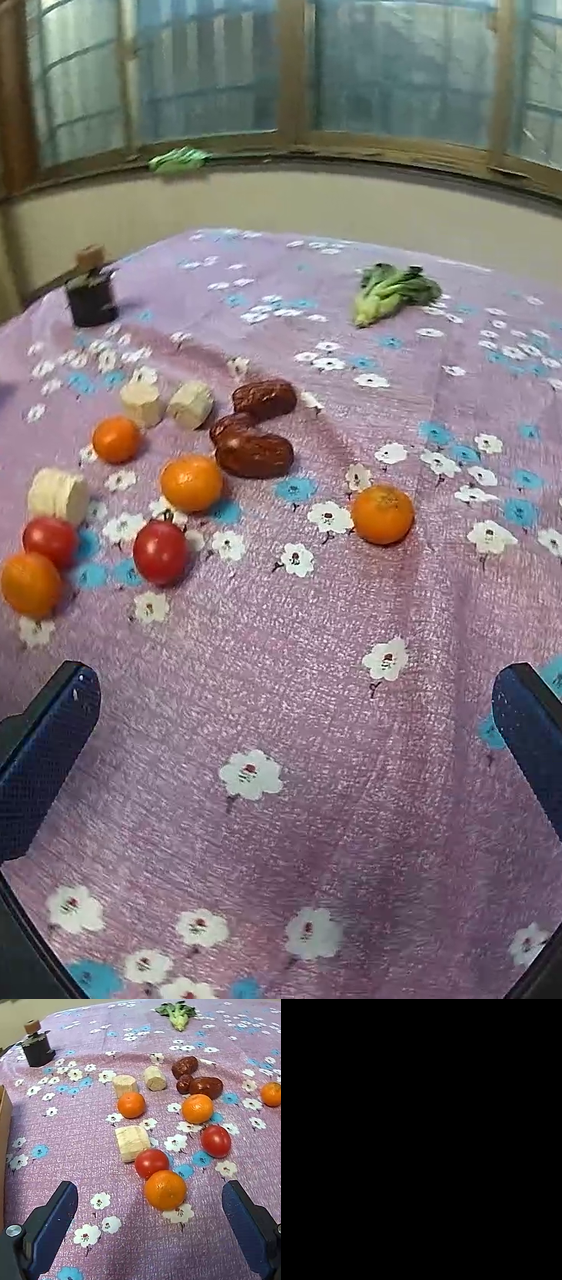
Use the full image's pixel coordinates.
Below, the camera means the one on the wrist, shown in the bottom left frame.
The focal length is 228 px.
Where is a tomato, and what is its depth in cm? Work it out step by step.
Pixel: (151, 1163)
Opposite edges: (135, 1169), (166, 1156)
Size in pixels = √((166 - 135)² + (1169 - 1156)²) = 34 px
Real size ≈ 3.1 cm
Distance from the camera = focal length × real size / size in pixels = 228 × 3.1 / 34 = 20.8 cm
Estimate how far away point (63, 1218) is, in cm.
9.1
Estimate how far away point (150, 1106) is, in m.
0.29
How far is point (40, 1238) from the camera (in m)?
0.07
